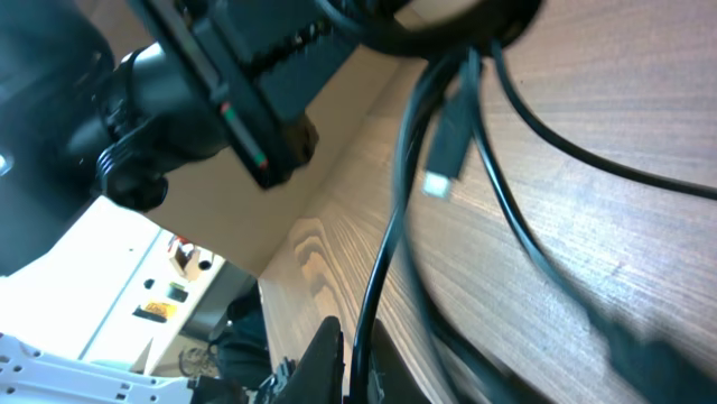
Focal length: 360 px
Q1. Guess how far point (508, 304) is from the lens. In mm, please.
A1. about 337 millimetres

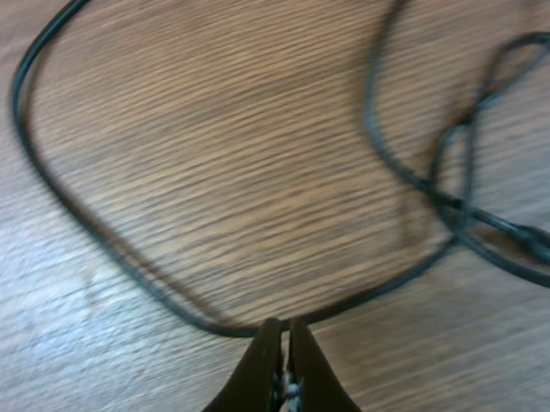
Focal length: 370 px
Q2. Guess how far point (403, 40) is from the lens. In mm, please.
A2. about 139 millimetres

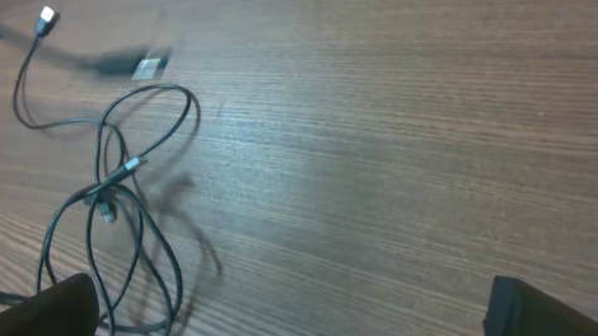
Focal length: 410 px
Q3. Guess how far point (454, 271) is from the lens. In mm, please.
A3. about 218 millimetres

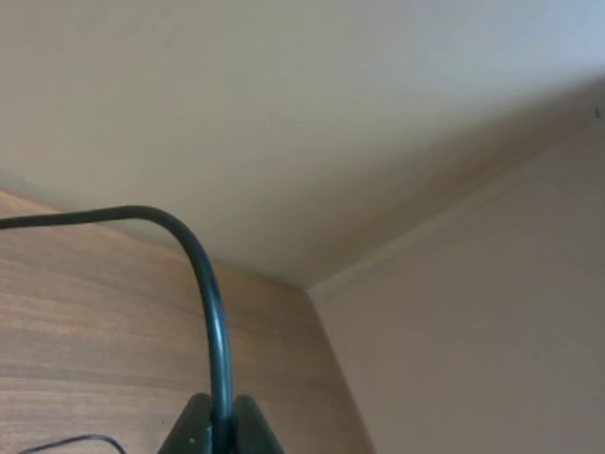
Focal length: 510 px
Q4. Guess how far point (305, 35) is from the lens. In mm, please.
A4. about 576 millimetres

